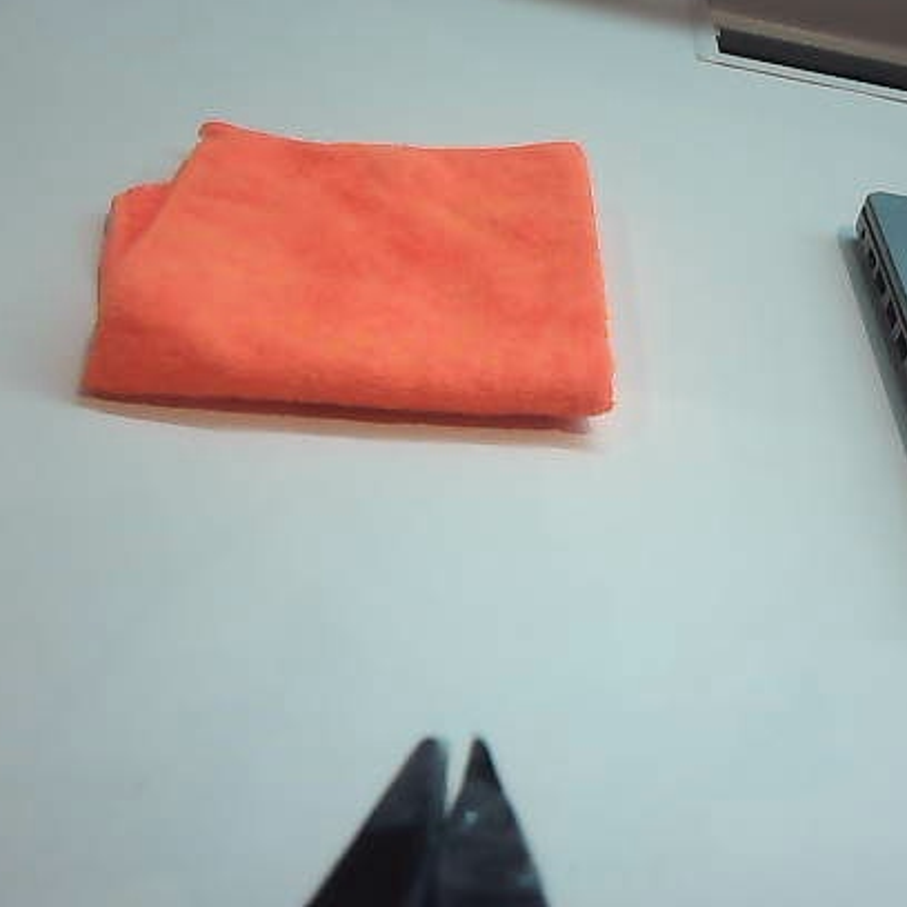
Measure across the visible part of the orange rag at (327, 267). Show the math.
Actual span ~ 16.4 cm
Edges: (102, 257), (600, 281)
Apparent span = sqrt((600 - 102)**2 + (281 - 257)**2) = 499 px
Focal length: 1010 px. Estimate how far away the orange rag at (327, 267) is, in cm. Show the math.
Depth = focal length * actual span / apparent span = 1010 * 16.4 / 499 = 33.2 cm
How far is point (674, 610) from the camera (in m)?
0.27
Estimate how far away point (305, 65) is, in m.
0.50
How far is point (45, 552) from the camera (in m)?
0.25
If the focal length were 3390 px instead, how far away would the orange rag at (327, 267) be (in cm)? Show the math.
Depth = focal length * actual span / apparent span = 3390 * 16.4 / 499 = 111.4 cm
